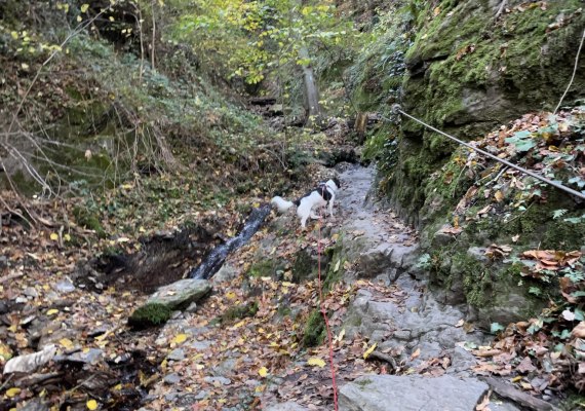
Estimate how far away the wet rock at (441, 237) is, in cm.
409.6
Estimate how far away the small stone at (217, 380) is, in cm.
490.2
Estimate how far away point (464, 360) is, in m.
2.980
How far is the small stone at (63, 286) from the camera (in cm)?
709.0
